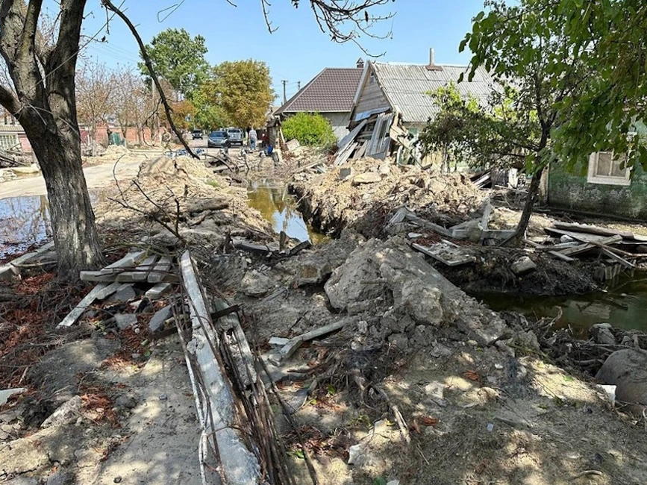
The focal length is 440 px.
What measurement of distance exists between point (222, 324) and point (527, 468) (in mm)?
3021

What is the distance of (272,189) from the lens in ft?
70.6

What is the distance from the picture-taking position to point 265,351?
4526 mm

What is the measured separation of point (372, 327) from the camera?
453 cm

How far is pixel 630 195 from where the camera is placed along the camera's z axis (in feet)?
37.0

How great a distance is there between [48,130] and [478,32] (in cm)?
493

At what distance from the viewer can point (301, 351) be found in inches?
175

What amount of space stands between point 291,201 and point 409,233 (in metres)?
9.77

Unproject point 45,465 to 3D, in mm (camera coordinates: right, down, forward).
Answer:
(-1885, 1513, 2919)

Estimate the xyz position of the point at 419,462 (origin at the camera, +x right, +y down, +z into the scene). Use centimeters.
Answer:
(65, 148, 294)

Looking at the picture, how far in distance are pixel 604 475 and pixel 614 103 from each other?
2.27m

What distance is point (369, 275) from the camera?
554 cm

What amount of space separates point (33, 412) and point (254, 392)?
1.79m

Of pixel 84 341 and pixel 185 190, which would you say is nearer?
pixel 84 341

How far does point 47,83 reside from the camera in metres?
5.28

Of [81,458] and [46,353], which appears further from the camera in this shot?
[46,353]

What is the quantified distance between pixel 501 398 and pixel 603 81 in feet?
8.25

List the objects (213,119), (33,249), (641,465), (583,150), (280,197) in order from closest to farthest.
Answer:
(583,150) < (641,465) < (33,249) < (280,197) < (213,119)

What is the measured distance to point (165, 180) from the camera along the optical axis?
14531mm

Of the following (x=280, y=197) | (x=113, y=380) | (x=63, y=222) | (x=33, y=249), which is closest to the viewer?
(x=113, y=380)

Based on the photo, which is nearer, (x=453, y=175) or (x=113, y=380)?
(x=113, y=380)

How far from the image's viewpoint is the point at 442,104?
9089mm

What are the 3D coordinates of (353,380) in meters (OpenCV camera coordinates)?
(0.26, 1.20, 3.78)
